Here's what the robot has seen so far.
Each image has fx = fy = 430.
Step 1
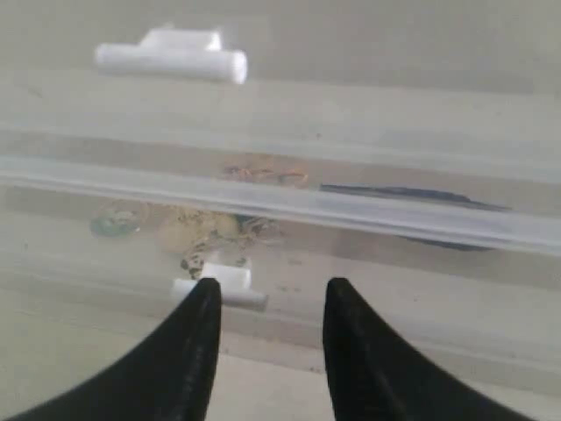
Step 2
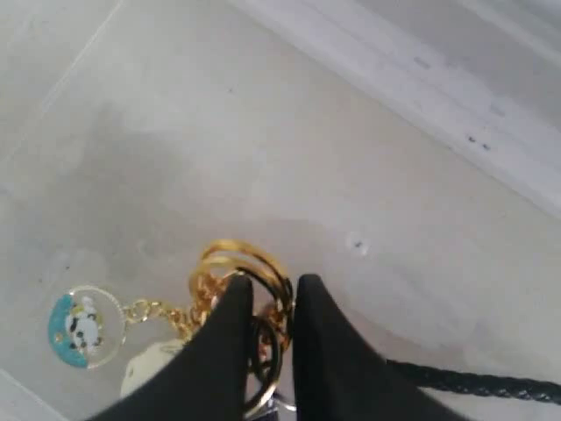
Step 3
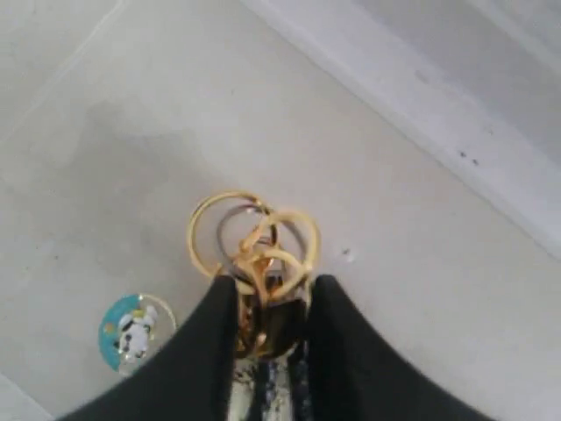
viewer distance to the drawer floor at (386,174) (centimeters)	16.5
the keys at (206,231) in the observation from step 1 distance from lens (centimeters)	19.2
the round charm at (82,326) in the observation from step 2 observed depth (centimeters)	14.4
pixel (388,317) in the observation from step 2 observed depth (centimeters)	14.4
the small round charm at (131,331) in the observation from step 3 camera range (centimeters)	15.1
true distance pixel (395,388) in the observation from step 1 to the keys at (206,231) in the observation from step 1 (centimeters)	13.3
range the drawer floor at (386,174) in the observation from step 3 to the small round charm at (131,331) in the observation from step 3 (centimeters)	10.8
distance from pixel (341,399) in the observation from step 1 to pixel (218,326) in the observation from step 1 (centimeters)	3.0
